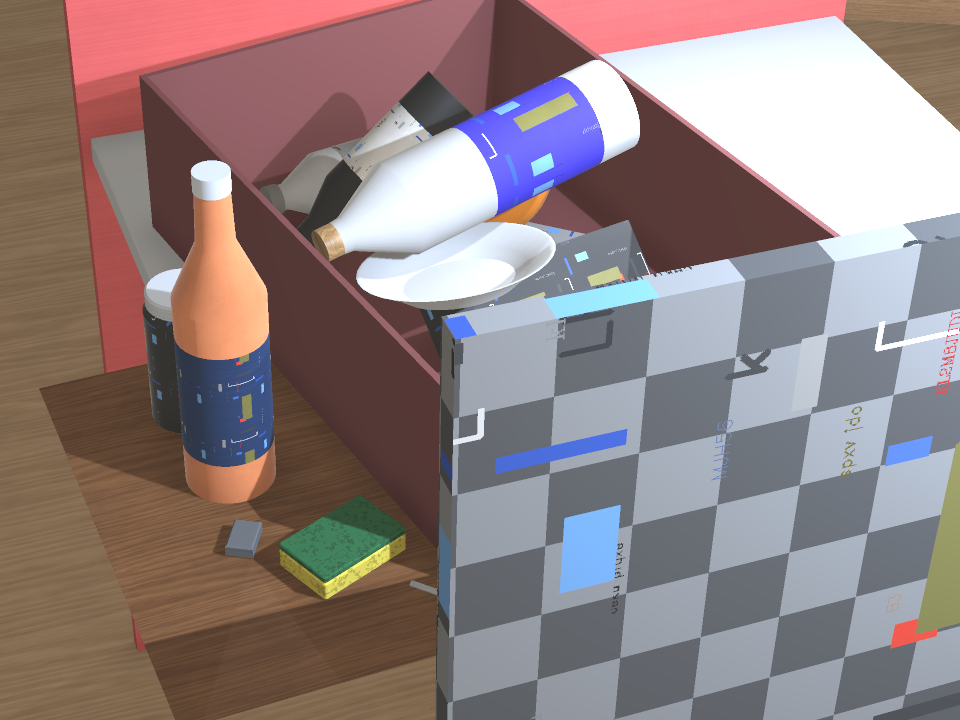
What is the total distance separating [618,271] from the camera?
185.0cm

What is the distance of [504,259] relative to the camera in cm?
179.4

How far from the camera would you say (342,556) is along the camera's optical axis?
63.25 inches

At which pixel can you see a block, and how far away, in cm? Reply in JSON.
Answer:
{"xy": [243, 538], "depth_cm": 164.0}

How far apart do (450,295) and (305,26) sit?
21.20 inches

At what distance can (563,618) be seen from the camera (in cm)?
113.1

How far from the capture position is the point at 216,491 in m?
1.683

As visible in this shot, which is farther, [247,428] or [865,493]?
[247,428]

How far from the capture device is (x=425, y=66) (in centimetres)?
208.8

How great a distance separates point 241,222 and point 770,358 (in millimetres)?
827

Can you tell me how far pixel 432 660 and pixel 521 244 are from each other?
3.114 ft

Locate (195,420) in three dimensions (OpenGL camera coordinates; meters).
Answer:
(-0.230, -0.049, -1.645)

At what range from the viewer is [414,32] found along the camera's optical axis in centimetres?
205.6

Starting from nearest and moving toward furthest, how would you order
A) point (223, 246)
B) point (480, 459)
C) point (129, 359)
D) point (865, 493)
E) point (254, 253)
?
point (480, 459) < point (865, 493) < point (223, 246) < point (254, 253) < point (129, 359)

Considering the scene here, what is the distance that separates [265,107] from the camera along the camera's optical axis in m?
2.005

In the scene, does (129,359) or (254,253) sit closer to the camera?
(254,253)

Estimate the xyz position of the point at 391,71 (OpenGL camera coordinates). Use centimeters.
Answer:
(-9.0, 29.3, -206.7)

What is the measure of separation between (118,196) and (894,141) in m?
0.822
